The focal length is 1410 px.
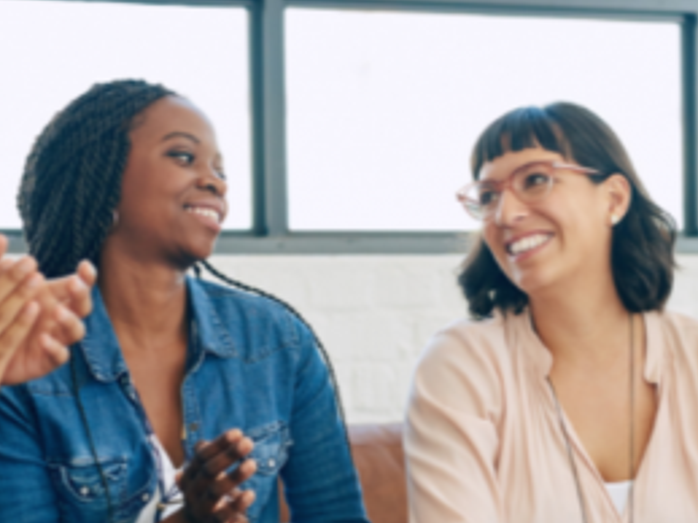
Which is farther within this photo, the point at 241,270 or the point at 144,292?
the point at 241,270

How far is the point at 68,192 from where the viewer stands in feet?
6.17

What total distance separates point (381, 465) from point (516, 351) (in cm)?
49

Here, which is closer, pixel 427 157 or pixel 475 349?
pixel 475 349

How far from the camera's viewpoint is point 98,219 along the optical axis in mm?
1855

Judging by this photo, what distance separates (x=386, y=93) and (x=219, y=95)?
373 millimetres

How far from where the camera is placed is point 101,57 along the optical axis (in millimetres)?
3013

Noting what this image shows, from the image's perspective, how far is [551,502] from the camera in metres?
1.79

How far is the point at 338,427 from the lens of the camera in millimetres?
1918

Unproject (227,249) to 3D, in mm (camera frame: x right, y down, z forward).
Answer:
(-248, -24, 2942)

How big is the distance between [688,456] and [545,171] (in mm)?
423

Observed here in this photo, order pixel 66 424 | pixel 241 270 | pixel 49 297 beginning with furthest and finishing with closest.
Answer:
pixel 241 270 > pixel 66 424 > pixel 49 297

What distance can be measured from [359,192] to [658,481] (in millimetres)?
1464

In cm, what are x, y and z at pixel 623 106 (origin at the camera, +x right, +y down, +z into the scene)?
(65, -36, 330)

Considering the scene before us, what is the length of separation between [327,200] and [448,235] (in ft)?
0.91

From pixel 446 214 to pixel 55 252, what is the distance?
1446mm

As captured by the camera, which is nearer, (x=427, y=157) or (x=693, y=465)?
(x=693, y=465)

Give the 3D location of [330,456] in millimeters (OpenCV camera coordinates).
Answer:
(-25, 262, 1888)

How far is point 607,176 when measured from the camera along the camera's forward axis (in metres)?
1.90

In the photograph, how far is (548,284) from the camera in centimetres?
188

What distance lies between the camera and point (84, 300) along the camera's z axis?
1.44 meters

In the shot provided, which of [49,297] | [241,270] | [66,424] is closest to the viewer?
[49,297]

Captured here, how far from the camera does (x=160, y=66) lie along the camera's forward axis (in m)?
3.05
